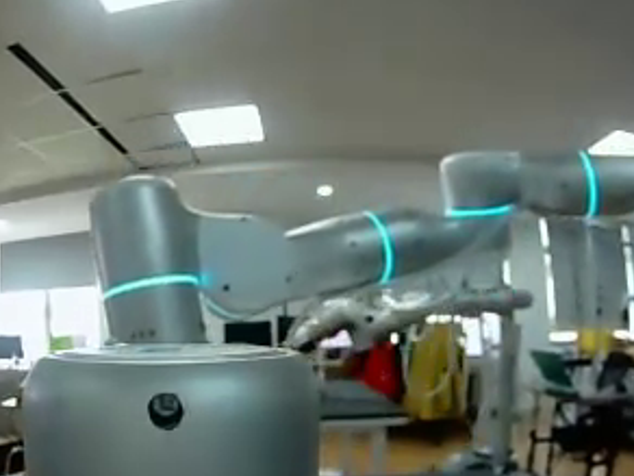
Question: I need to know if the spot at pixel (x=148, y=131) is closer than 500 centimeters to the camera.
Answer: yes

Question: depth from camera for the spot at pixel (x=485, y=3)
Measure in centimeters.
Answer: 214 centimeters

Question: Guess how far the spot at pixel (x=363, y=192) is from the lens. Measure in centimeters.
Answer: 490 centimeters

